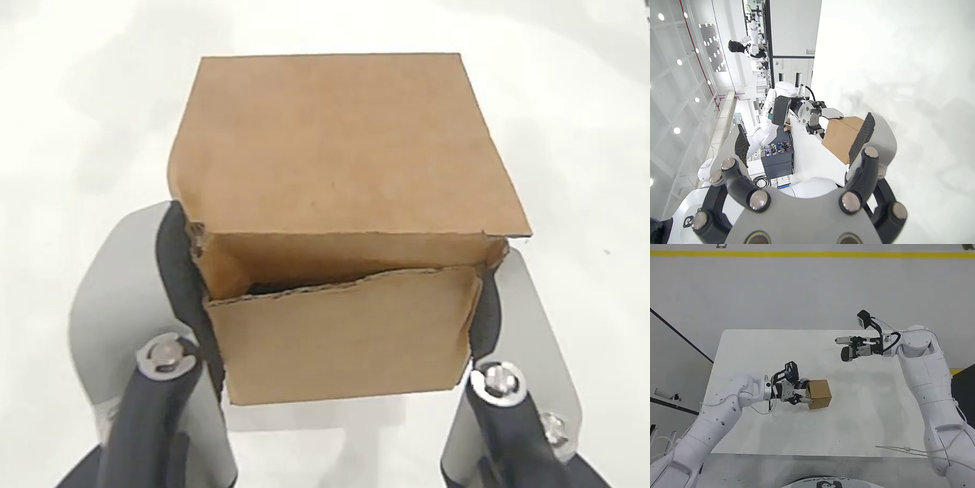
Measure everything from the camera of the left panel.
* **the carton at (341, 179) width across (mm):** 72
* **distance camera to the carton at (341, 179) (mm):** 115
